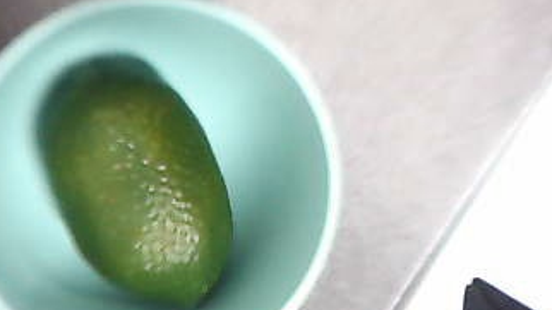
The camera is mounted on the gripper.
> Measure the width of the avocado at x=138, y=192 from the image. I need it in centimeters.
~5.4 cm
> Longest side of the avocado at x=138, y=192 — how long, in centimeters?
~8.8 cm
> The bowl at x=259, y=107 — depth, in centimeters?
~26.7 cm
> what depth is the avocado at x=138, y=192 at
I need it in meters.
~0.244 m
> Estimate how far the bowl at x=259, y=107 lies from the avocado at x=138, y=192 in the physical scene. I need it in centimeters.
~5.3 cm
